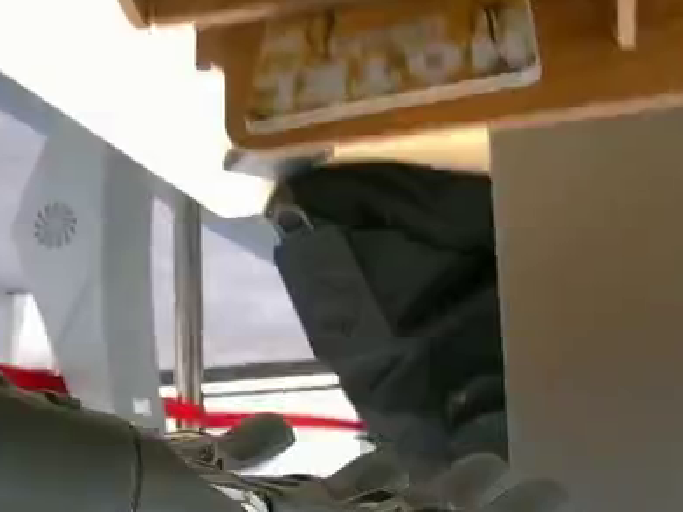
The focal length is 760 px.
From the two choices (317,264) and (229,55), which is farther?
(317,264)

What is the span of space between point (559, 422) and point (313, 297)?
32.2 cm

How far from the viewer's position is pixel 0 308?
402.0cm

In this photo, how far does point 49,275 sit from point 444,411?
3.579 ft

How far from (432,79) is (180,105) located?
0.372 meters

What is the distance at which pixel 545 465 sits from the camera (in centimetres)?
26.8

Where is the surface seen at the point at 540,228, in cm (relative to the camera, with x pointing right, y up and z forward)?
(8.3, 1.1, 31.0)

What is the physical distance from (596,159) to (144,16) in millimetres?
213

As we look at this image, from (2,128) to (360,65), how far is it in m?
2.377

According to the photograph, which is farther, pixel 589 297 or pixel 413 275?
pixel 413 275

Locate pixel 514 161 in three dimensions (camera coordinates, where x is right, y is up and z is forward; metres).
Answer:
(0.076, 0.041, 0.327)

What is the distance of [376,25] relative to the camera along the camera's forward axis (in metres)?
0.151

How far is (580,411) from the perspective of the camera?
273 millimetres

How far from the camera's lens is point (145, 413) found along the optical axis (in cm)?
144.4

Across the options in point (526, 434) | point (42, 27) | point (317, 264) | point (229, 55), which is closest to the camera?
point (229, 55)

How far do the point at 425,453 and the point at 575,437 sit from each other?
0.326m

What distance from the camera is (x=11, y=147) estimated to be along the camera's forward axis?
2.401 meters

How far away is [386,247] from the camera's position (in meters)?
0.557

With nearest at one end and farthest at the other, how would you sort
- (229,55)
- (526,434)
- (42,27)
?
(229,55) < (526,434) < (42,27)

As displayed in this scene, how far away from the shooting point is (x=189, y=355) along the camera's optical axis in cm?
199.2

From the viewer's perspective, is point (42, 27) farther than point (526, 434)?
Yes

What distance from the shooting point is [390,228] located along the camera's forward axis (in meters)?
0.563

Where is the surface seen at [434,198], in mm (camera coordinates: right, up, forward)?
(72, 44, 581)
